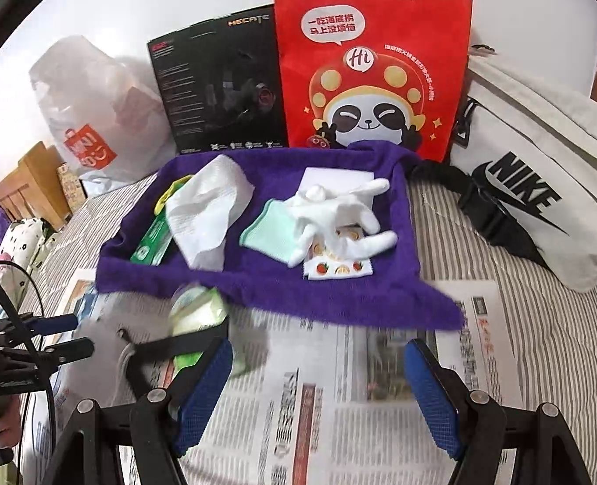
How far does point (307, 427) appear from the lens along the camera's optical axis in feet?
0.53

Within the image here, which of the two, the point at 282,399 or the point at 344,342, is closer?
the point at 282,399

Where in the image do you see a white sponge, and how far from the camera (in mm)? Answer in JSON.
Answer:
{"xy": [339, 178], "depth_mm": 293}

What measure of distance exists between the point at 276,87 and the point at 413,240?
27.2 cm

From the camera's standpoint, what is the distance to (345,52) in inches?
10.43

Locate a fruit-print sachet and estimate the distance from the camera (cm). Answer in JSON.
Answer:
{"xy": [341, 268], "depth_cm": 24.6}

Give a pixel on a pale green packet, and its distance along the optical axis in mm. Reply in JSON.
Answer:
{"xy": [198, 310], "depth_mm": 212}

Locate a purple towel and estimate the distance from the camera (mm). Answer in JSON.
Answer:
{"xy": [269, 279], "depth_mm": 210}

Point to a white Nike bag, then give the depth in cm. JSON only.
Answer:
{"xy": [541, 196], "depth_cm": 19.9}

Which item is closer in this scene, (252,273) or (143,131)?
(252,273)

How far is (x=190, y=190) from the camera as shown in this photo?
296mm

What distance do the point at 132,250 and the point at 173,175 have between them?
139 millimetres

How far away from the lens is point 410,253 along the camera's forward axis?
0.699ft

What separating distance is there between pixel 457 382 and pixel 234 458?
0.556 feet

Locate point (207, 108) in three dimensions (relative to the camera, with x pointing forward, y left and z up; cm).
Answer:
(36.9, 14.4, 21.2)

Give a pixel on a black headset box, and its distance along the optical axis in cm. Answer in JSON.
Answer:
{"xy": [220, 82], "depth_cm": 33.2}

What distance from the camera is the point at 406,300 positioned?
18.7 centimetres

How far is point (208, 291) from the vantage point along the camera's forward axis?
21.8cm

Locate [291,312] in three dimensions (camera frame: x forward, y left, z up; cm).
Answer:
(22.1, 0.6, -5.9)

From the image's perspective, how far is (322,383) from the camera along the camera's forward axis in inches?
7.25

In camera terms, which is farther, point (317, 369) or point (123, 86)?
point (123, 86)

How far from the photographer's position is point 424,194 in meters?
0.32

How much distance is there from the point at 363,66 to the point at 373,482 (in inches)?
16.00
